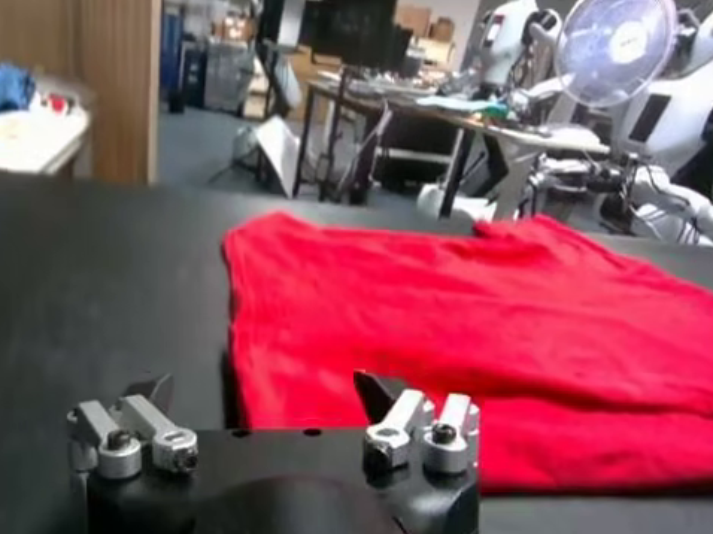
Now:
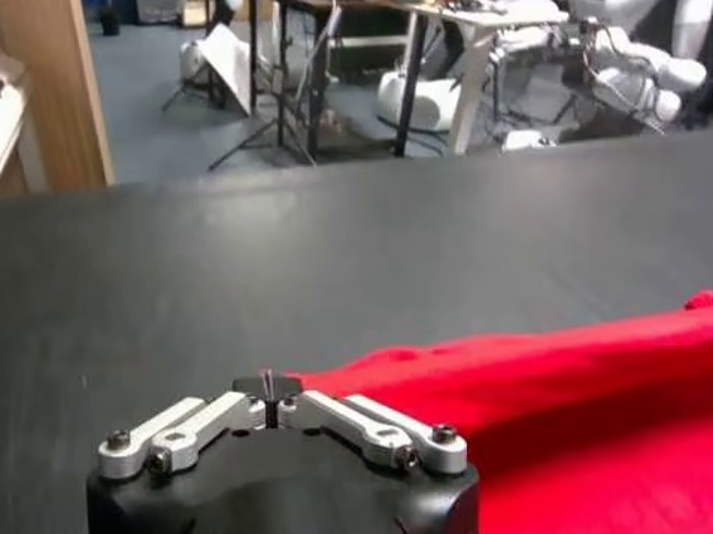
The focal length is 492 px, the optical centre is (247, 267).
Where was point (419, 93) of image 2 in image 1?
[457, 205]
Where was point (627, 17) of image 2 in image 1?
[668, 162]
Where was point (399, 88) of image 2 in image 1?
[438, 197]
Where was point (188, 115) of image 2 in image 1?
[233, 189]
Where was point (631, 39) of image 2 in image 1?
[672, 181]
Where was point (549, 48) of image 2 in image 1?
[589, 175]
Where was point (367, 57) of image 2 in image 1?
[410, 170]
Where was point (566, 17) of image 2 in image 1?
[607, 150]
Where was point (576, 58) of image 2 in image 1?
[615, 189]
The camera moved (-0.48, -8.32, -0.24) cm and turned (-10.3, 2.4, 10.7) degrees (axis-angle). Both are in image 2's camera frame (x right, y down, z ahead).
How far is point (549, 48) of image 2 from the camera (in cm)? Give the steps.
In image 1: (589, 175)
Lens distortion: small
Without the rotation = (589, 175) rotated by (10.3, -2.4, -10.7) degrees = (548, 20)
Parallax in y = 20 − 48 = -28 px
Pixels from centre = 20 − 267 = -247 px
Depth = (focal length × move down − pixels from centre × move ahead) ÷ parallax = (492 × (-8.32) − (-247) × (-0.24)) ÷ (-28) = (-4093.44 − 59.28) ÷ (-28) = -4152.72 ÷ (-28) = 148.3 cm
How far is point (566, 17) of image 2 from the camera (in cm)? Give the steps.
In image 1: (607, 150)
Lens distortion: small
Without the rotation = (607, 150) rotated by (10.3, -2.4, -10.7) degrees = (564, -11)
Parallax in y = -11 − 17 = -28 px
Pixels from centre = -11 − 267 = -278 px
Depth = (focal length × move down − pixels from centre × move ahead) ÷ parallax = (492 × (-8.32) − (-278) × (-0.24)) ÷ (-28) = (-4093.44 − 66.72) ÷ (-28) = -4160.16 ÷ (-28) = 148.6 cm
